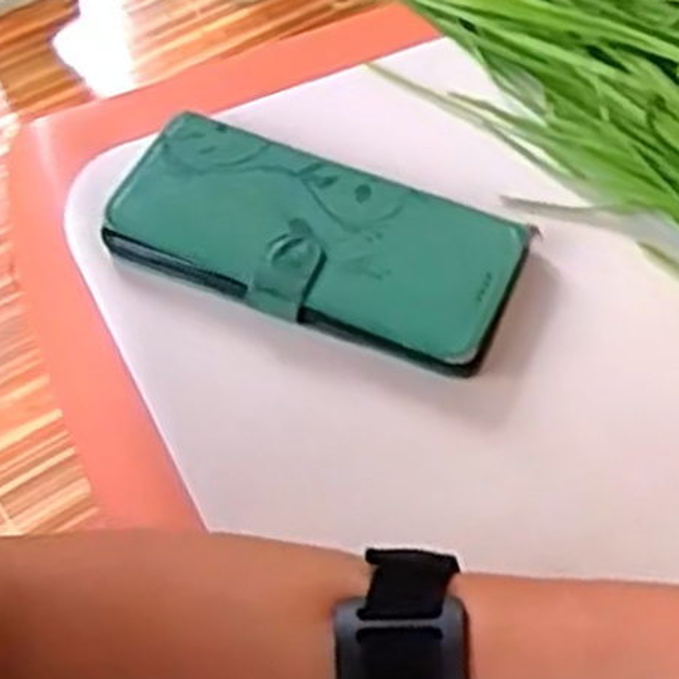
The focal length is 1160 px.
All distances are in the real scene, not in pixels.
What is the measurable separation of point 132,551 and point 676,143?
0.941 ft

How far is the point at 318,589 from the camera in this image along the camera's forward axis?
33.7cm

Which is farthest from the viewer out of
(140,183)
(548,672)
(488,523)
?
(140,183)

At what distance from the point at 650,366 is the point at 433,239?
0.10 m

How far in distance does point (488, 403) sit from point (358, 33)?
0.22m

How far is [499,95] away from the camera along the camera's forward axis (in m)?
0.54

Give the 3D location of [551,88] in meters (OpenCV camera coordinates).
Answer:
(0.097, -0.115, 0.536)

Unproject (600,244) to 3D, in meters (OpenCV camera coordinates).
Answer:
(0.108, -0.039, 0.488)

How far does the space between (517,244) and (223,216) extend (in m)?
0.12

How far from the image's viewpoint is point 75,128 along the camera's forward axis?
1.753ft

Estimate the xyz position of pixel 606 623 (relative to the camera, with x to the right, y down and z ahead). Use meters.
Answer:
(0.071, 0.075, 0.320)

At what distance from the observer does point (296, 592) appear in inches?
13.23

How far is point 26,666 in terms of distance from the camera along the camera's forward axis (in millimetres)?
326

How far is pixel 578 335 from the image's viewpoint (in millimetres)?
463

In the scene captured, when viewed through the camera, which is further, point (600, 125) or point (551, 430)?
point (600, 125)

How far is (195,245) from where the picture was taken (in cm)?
46.3

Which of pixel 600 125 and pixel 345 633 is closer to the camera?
pixel 345 633

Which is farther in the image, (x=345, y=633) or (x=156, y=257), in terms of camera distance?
(x=156, y=257)

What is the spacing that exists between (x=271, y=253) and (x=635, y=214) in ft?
0.51

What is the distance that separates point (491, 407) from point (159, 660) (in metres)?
0.17

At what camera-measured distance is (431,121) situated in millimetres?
533

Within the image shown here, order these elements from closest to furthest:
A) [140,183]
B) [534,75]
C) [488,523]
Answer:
[488,523], [140,183], [534,75]

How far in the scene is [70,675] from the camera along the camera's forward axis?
32.6cm
